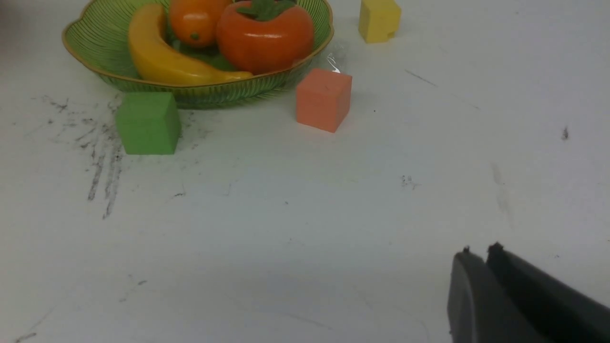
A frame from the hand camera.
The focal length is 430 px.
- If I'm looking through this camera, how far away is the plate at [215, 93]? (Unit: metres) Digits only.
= 0.344
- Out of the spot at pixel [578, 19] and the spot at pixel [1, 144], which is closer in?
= spot at pixel [1, 144]
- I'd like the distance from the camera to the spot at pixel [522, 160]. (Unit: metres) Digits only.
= 0.335
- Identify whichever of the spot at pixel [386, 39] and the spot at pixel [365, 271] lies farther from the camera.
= spot at pixel [386, 39]
